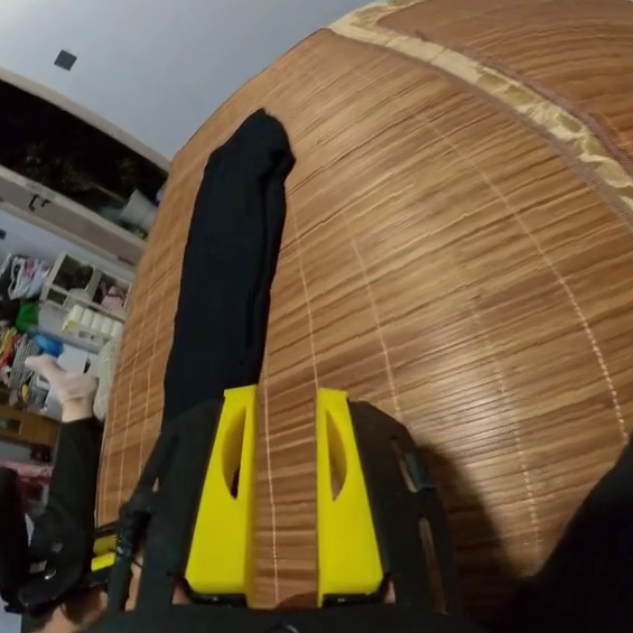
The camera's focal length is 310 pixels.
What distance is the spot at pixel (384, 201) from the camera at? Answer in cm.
31.9 cm

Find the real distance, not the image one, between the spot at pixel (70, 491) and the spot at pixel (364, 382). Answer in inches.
26.7 in

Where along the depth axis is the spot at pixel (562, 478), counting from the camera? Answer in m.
0.132 m

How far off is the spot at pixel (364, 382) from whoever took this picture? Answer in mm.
238 mm

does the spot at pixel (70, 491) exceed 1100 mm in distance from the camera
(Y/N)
N

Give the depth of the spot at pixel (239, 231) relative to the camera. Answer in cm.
45.6 cm

